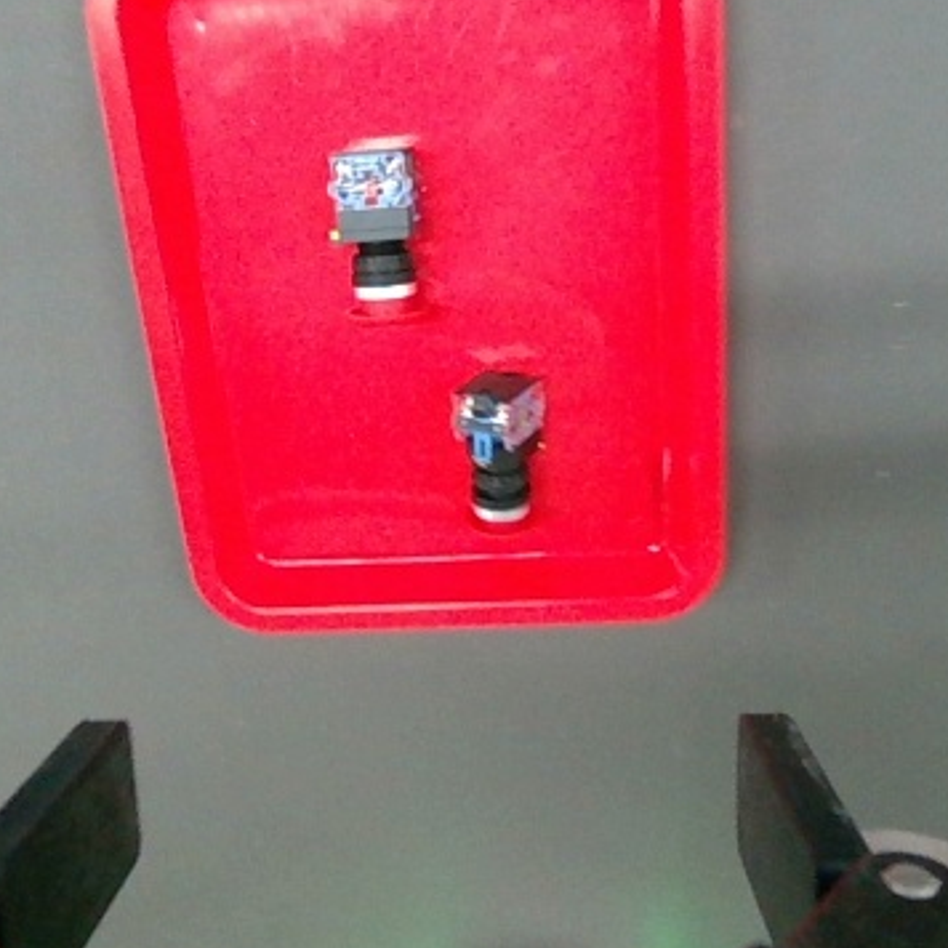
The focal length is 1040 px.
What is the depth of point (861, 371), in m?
0.493
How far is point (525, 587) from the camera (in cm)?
52.3
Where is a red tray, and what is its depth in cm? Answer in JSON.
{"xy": [536, 30], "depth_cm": 44.9}
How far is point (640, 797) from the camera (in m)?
0.581
